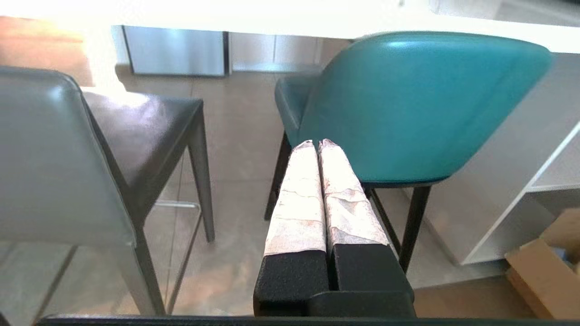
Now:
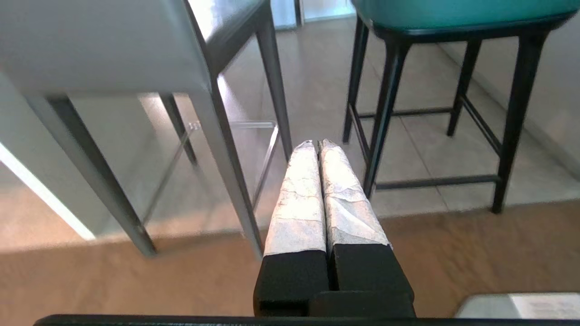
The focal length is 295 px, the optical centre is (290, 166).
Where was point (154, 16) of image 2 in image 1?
[77, 192]
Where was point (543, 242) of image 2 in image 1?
out of view
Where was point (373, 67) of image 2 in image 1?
hidden
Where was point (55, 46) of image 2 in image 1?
out of view
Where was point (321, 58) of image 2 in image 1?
[246, 117]
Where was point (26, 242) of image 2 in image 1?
out of view
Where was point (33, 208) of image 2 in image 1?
out of view
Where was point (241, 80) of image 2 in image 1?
hidden
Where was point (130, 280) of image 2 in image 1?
out of view
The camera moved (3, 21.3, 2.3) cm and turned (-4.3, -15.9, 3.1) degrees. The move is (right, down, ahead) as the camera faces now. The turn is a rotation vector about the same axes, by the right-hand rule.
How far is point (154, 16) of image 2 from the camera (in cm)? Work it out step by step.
Same point in image 1: (77, 192)
Lens distortion: small
With the camera's turn undone = (77, 192) rotated by (4.3, 15.9, -3.1) degrees = (184, 175)
Shift in y = 175 - 16 = 159 px
Pixels from centre = 175 - 166 = 9 px
Depth = (focal length * move down - pixels from centre * move ahead) / shift = (295 * 21.3 - 9 * 2.3) / 159 = (6283.5 - 20.7) / 159 = 6262.8 / 159 = 39.4 cm
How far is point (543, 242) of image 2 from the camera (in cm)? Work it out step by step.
Same point in image 1: out of view, so can't triangulate
Estimated depth: about 76.5 cm
